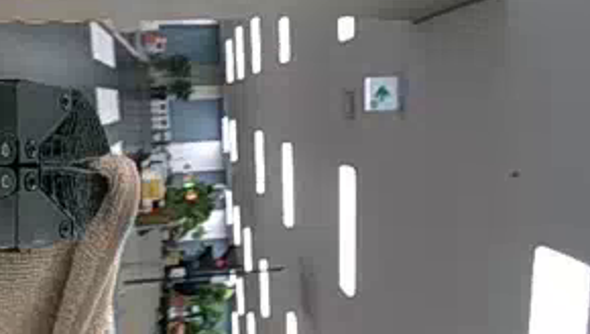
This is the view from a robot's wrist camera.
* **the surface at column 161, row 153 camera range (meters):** 11.27
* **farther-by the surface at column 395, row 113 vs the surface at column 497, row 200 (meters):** 0.97
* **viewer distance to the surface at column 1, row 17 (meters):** 2.11
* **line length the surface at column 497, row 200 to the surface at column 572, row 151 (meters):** 0.50
